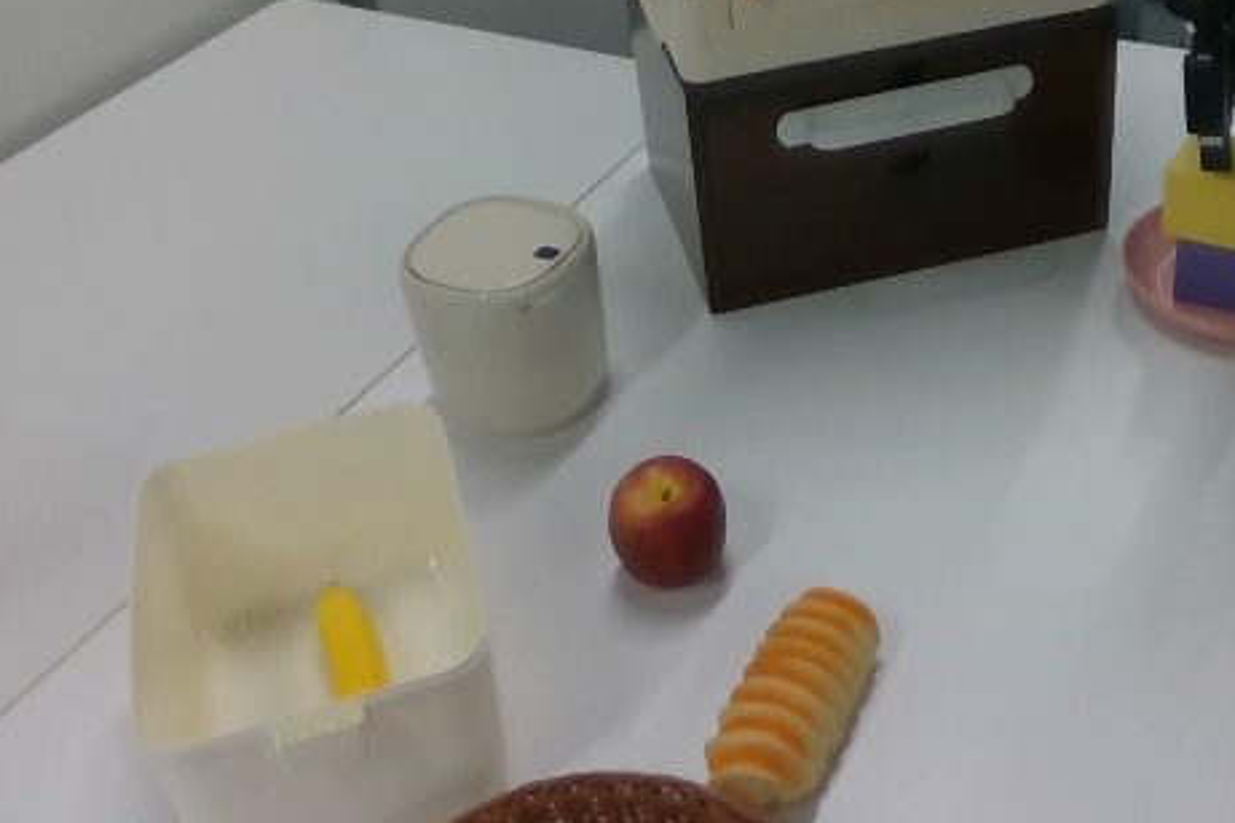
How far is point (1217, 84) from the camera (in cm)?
112.4
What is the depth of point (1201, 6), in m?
1.13
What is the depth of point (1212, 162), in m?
1.18
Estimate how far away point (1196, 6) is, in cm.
113.5
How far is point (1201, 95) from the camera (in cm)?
113.2
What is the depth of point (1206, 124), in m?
1.14
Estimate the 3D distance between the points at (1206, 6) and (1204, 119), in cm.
7.8
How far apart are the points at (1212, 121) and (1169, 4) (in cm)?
8.9
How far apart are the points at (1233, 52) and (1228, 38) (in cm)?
1.7
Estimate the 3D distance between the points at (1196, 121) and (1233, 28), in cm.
7.6
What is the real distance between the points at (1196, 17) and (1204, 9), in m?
0.009
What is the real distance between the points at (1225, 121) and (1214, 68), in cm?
4.3
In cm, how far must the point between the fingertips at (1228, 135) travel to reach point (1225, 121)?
8.8
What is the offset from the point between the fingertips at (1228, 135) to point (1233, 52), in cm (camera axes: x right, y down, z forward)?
-1.6, -5.6, -6.6
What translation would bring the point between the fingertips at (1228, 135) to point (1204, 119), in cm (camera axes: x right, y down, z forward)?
-4.0, -0.8, -7.8
